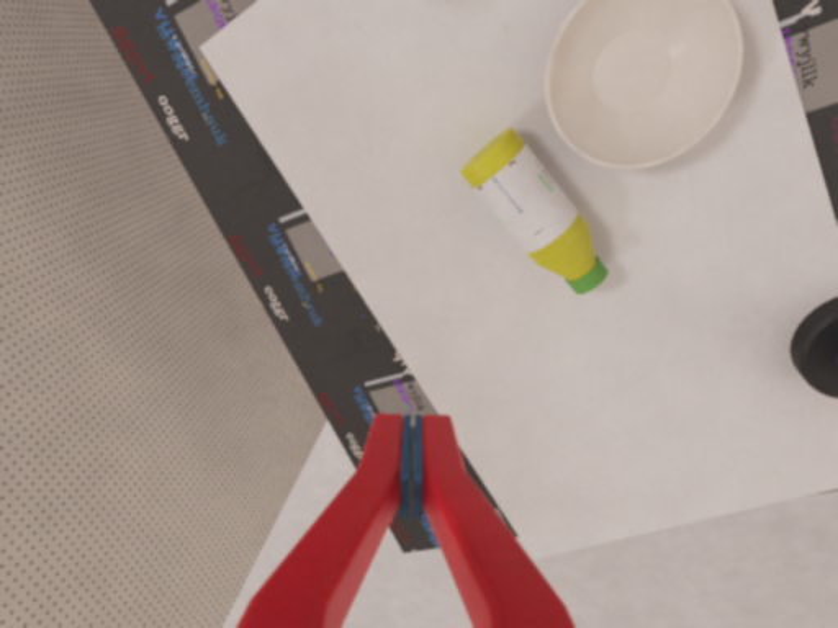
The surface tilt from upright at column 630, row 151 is 42°.
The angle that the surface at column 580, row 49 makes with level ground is 38°.
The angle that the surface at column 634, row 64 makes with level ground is 0°.
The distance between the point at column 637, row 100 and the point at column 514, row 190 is 4 inches.
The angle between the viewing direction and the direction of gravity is 29°.
